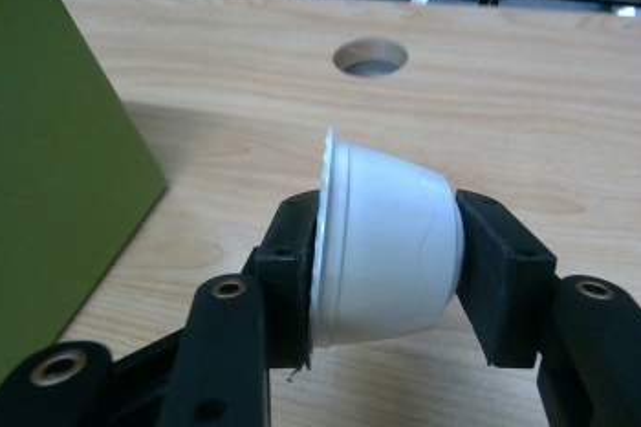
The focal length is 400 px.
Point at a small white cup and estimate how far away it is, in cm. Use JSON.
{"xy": [389, 231], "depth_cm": 8.0}
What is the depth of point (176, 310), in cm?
15.6
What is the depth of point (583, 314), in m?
0.06
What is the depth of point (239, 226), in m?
0.18
